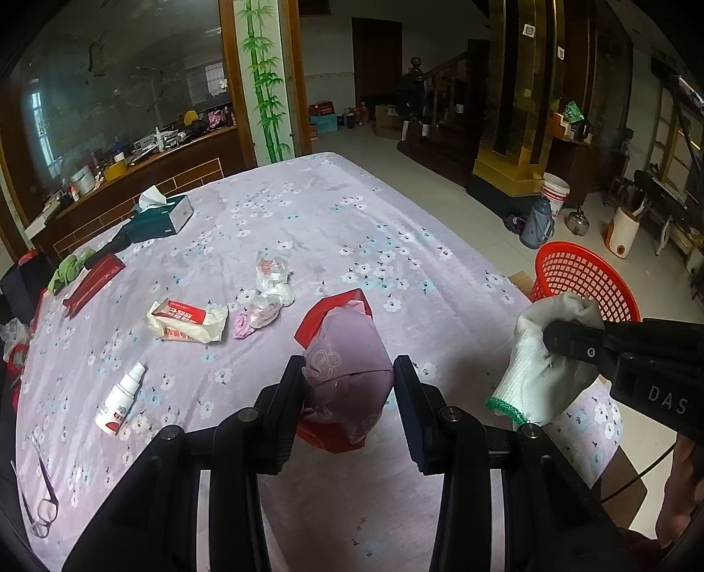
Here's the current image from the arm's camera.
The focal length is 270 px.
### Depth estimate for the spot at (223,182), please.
24.4 inches

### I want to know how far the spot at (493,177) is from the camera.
68.8 inches

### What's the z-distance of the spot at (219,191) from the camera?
22.8 inches

